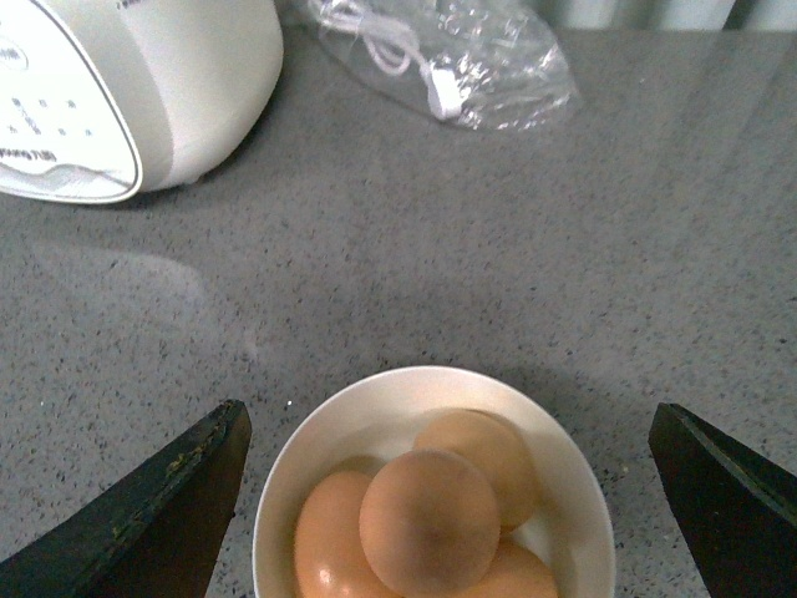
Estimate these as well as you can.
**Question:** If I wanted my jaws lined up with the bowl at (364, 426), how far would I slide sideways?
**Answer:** left 2.2 cm

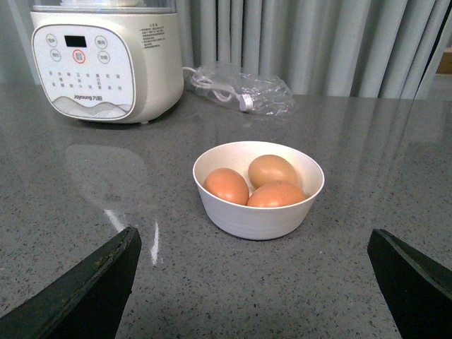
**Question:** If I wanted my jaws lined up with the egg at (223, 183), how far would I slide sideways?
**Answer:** left 1.1 cm

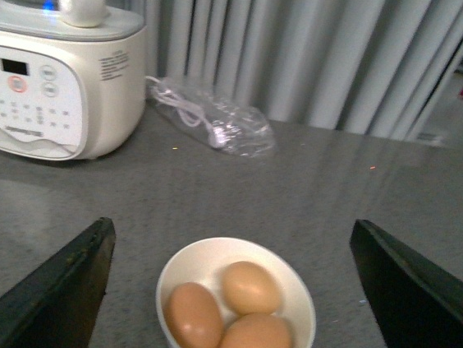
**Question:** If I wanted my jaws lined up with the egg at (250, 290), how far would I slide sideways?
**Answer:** right 3.2 cm

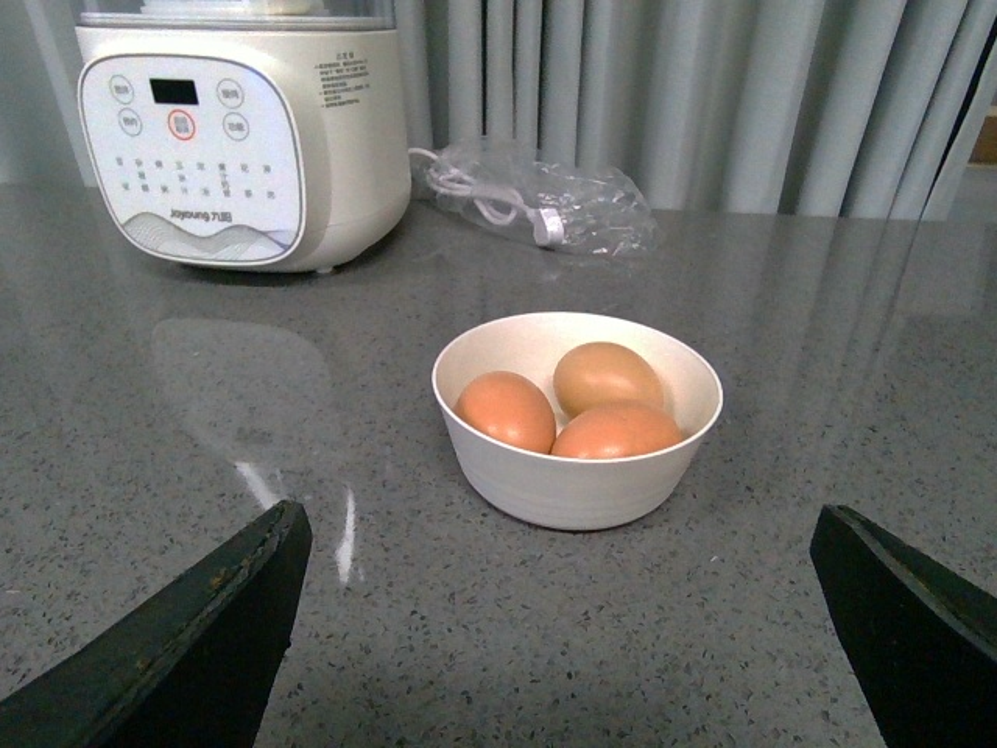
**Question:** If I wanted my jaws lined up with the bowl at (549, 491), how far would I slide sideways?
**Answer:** right 1.0 cm

